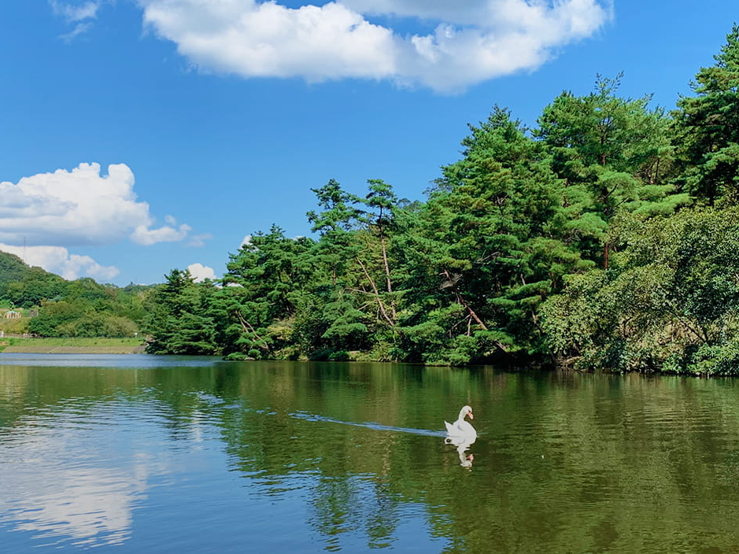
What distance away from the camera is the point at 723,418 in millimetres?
18029

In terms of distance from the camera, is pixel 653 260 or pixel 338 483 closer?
pixel 338 483

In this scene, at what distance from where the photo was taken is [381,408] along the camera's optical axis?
902 inches

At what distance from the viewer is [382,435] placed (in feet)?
55.9

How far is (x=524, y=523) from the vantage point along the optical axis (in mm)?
8781

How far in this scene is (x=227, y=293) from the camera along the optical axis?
3094 inches

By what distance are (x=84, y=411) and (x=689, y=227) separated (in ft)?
95.5

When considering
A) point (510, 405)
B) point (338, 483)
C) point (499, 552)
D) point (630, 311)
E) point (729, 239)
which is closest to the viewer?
point (499, 552)

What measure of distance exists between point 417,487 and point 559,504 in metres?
2.60

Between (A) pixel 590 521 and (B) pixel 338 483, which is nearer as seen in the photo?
(A) pixel 590 521

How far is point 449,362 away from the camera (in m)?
54.2

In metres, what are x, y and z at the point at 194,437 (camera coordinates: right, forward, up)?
(-4.45, 17.63, -4.12)

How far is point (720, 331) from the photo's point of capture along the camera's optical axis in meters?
33.5

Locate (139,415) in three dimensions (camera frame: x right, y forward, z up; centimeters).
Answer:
(-737, 2232, -447)

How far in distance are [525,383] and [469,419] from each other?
15.7m

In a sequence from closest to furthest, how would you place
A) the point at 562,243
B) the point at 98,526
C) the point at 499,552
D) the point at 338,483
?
the point at 499,552 < the point at 98,526 < the point at 338,483 < the point at 562,243

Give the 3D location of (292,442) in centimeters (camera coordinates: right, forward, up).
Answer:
(-185, 1646, -401)

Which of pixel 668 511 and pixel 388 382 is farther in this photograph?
pixel 388 382

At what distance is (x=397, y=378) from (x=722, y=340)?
16897mm

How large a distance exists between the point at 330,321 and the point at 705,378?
3831 centimetres

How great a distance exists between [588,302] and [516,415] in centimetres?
2242

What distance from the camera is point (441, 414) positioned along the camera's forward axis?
21.1 m

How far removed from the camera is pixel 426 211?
2482 inches
